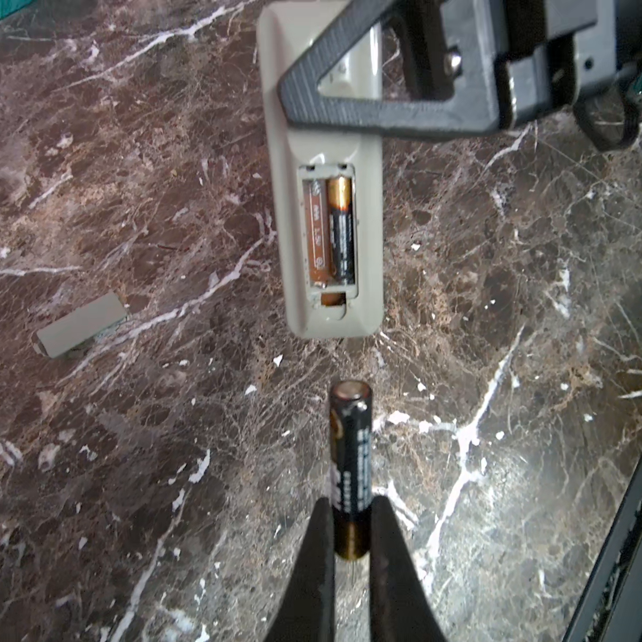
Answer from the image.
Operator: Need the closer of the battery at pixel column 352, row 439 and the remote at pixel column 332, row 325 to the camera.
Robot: battery
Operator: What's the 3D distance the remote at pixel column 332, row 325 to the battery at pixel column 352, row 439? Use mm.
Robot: 97
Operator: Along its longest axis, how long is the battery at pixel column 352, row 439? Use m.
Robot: 0.044
